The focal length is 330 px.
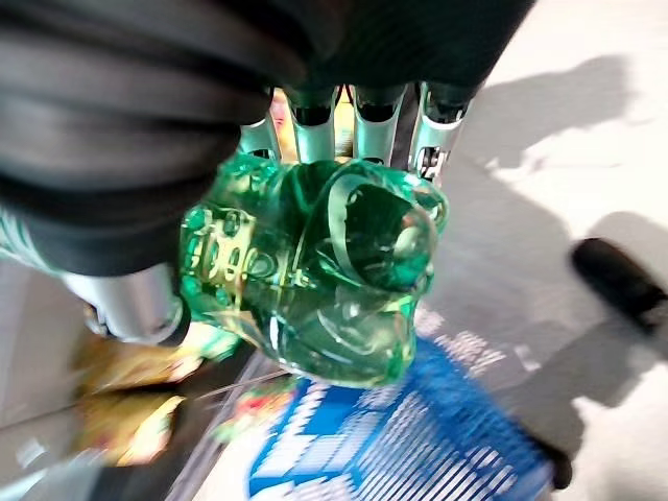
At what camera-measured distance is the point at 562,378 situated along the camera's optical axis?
56.2cm

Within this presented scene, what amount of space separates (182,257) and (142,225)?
0.044 metres

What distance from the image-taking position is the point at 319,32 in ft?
0.186

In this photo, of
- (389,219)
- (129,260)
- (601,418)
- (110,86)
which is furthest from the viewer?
(601,418)

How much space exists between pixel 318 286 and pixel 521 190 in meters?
0.677

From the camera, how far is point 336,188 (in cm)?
11.0

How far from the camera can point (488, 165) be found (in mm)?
687

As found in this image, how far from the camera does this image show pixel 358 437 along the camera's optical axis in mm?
547

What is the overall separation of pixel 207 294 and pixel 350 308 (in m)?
0.059

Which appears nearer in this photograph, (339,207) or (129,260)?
(129,260)

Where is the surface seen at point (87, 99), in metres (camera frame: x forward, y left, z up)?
(0.046, 0.032, 0.023)

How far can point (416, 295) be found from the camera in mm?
122

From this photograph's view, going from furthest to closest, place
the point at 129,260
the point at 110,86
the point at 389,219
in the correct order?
the point at 389,219 → the point at 129,260 → the point at 110,86

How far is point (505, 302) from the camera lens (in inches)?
24.39

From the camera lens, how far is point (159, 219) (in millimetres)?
67

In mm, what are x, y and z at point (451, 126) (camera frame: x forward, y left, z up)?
(129, -52, 54)

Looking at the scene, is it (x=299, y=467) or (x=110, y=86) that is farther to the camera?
(x=299, y=467)

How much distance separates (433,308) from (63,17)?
69.3cm

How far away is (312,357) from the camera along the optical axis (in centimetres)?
12.3

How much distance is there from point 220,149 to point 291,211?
0.061 m

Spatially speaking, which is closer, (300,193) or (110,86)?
(110,86)

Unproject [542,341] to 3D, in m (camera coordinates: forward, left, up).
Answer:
(0.583, -0.395, -0.133)

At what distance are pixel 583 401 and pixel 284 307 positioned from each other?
0.654 m
